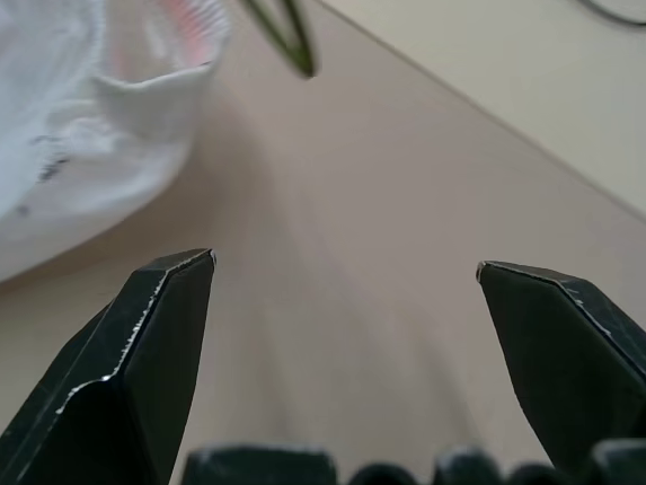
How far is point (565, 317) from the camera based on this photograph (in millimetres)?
72

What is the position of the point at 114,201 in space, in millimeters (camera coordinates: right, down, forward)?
(-64, -13, 135)

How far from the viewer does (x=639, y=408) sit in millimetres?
58

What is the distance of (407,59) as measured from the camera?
0.314m

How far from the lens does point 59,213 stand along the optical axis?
0.419ft

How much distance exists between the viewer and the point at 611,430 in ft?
0.205

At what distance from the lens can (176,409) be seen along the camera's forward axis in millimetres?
73

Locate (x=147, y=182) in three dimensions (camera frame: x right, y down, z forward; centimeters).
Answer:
(-5.6, -1.9, 14.0)

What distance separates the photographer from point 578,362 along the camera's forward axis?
69mm

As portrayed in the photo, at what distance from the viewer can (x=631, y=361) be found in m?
0.061

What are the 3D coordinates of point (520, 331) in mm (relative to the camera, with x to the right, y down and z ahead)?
(38, 17, 86)

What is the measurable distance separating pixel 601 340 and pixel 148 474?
2.68 inches

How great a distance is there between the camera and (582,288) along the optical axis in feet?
0.244
